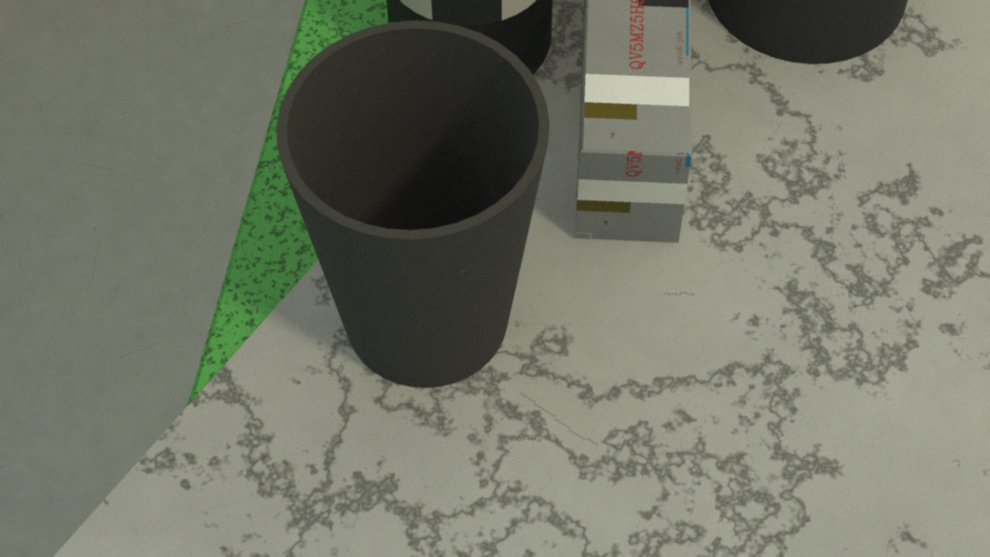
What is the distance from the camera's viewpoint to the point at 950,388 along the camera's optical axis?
0.57m

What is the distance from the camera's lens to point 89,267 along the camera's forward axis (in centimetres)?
136.3

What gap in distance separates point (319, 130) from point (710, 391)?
15.4 centimetres

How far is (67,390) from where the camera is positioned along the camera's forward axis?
1306 millimetres

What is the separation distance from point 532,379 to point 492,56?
0.12m

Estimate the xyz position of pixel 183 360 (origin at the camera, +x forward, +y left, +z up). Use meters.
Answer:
(1.319, 0.233, -0.061)

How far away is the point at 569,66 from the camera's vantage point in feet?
2.12

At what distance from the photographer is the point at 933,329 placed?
584mm

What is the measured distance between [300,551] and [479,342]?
8.5 cm

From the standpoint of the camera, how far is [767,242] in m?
0.60

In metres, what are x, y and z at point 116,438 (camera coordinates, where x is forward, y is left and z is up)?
(1.284, 0.275, -0.116)

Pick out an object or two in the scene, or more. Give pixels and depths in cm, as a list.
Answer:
- cup [417,166]: 56.5 cm

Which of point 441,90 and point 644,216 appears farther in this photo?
point 644,216

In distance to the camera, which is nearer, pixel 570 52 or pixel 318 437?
pixel 318 437

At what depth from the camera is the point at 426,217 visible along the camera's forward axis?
1.917 feet

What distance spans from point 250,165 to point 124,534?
88.8 centimetres

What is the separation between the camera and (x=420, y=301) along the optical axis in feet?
1.69

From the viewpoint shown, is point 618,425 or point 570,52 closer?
point 618,425
